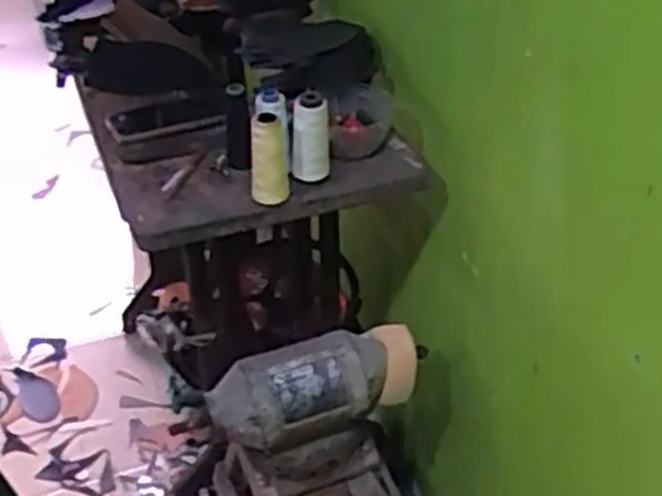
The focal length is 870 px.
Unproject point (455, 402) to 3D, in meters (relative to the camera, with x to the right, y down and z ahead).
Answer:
(0.191, 0.236, 1.330)

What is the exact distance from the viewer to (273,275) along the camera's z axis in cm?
156.5

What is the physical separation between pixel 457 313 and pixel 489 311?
3.41 inches

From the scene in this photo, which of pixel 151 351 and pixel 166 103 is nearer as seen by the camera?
pixel 166 103

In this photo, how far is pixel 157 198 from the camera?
43.47 inches

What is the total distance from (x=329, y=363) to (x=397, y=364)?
0.346ft

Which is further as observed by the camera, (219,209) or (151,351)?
(151,351)

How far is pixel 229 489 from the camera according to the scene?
1.36m

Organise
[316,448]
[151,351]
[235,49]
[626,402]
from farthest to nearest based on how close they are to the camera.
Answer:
1. [151,351]
2. [235,49]
3. [316,448]
4. [626,402]

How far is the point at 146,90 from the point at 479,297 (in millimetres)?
563

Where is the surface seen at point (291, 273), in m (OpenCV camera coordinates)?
(-0.071, 0.046, 1.565)

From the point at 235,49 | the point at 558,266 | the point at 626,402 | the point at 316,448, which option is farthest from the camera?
the point at 235,49

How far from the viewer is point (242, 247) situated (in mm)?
1569

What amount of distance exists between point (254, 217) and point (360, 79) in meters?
0.30

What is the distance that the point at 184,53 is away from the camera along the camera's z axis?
133.4cm

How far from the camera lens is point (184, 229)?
1057 millimetres

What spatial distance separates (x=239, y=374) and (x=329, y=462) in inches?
6.95

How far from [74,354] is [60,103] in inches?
45.95

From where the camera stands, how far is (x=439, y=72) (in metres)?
1.20

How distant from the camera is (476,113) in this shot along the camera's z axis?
3.690 ft

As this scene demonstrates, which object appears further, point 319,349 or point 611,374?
point 319,349

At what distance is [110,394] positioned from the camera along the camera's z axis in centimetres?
181.3

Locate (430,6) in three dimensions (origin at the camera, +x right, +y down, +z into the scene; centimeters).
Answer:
(13.3, -32.2, 116.3)
